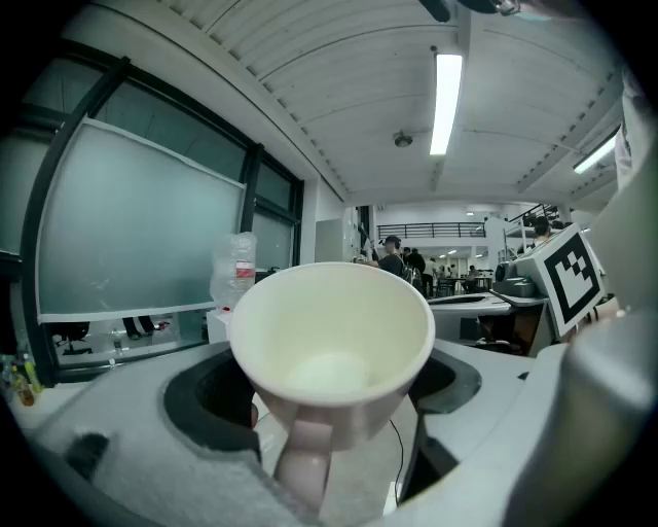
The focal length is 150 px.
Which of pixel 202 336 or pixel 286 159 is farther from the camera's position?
pixel 286 159

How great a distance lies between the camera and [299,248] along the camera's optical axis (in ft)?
7.17

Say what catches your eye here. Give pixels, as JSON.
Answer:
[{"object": "cup", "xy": [334, 346]}]

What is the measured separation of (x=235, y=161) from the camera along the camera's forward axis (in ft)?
4.51

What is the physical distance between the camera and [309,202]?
2203mm

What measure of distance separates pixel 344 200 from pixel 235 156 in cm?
225.7

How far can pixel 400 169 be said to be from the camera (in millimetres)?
2229

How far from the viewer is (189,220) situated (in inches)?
38.38

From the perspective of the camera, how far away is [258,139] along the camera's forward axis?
137.5 centimetres

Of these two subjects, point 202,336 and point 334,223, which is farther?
point 334,223

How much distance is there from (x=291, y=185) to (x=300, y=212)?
0.49 m

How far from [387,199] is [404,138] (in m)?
1.66

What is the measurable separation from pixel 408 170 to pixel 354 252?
1.71 m

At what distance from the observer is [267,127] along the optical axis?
1.23 metres

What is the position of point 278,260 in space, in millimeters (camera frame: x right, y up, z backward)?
(-647, 27, -1939)

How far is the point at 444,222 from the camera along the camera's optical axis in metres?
3.86

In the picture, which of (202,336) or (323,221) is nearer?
(202,336)

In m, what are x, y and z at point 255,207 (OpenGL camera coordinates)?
(-0.803, 0.614, -1.564)
